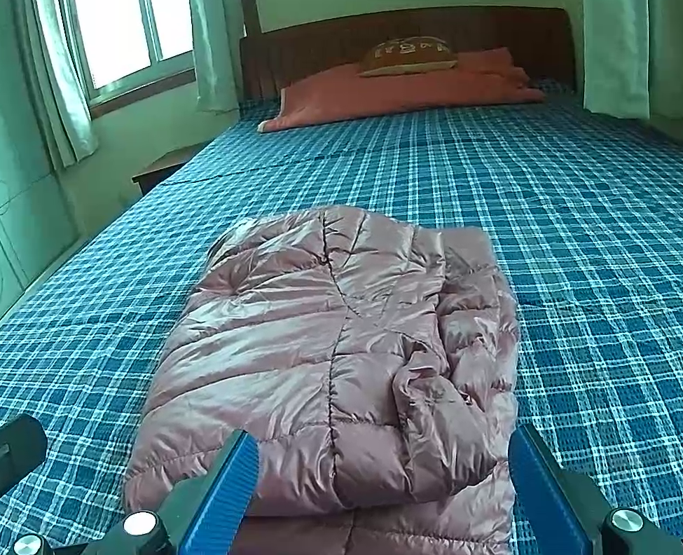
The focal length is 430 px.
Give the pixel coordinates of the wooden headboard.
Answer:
(407, 32)

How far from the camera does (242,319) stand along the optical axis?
0.313 m

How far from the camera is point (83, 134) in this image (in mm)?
1835

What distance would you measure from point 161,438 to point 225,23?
1.771 m

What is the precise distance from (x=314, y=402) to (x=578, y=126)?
1.032 metres

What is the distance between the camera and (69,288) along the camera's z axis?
0.633 metres

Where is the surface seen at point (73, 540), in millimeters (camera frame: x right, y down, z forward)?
(-224, 199, 248)

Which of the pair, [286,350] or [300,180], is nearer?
[286,350]

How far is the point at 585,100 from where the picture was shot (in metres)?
0.808

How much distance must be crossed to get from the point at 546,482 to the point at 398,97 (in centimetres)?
136.8

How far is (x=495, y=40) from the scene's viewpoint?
58.18 inches

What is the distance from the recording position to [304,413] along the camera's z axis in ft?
0.726

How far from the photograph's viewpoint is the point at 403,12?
1499 mm

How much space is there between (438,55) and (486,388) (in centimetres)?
135.3

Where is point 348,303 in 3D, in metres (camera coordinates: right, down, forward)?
(0.005, 0.019, 0.318)

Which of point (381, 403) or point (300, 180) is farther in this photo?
point (300, 180)

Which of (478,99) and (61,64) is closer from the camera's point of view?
(478,99)

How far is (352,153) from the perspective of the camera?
3.118ft
